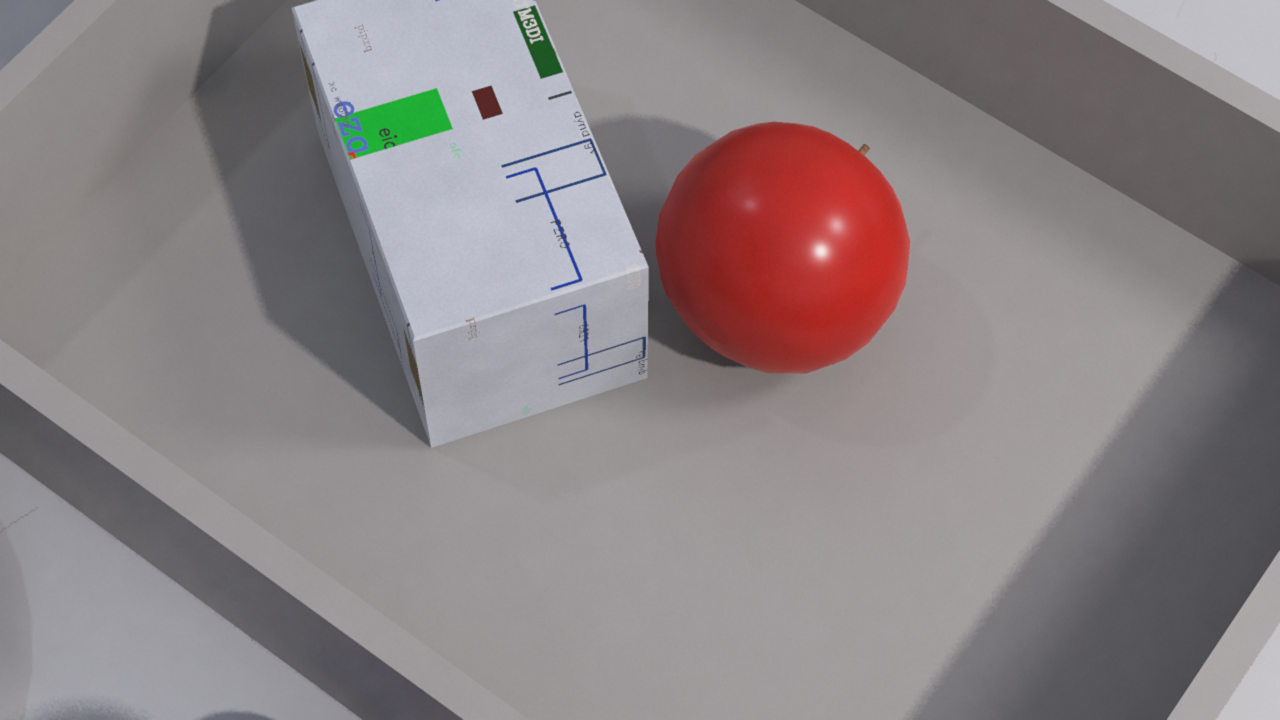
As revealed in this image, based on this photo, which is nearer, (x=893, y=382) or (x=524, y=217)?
(x=524, y=217)

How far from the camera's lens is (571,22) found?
0.818 m

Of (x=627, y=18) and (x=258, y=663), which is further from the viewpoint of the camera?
(x=627, y=18)

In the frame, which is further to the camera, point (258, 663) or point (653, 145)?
point (653, 145)

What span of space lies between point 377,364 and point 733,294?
0.412 feet

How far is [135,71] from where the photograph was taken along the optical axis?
765 mm

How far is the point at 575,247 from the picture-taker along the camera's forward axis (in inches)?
27.27

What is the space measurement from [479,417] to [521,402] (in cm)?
1.4

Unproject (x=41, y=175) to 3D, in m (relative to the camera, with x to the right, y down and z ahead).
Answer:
(-0.189, -0.058, 0.752)

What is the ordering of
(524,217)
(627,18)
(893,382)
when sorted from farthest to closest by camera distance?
(627,18) → (893,382) → (524,217)

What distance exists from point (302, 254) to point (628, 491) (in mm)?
136

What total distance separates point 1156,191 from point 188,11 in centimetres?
32.0

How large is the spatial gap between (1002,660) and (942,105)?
0.652 ft

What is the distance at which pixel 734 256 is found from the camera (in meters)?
0.695

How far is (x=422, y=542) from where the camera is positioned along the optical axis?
726 millimetres

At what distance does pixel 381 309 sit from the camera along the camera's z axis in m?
0.764

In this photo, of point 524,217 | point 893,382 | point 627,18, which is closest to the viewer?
point 524,217

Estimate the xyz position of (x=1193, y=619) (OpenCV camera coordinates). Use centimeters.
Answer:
(16.7, 7.8, 71.5)

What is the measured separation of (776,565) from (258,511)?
160mm

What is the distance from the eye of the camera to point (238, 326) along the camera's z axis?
2.497 feet

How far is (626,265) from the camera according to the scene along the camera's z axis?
0.690 metres

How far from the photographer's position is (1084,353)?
75.7 centimetres

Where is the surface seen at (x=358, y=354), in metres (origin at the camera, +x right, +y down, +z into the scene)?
(-0.090, -0.002, 0.757)
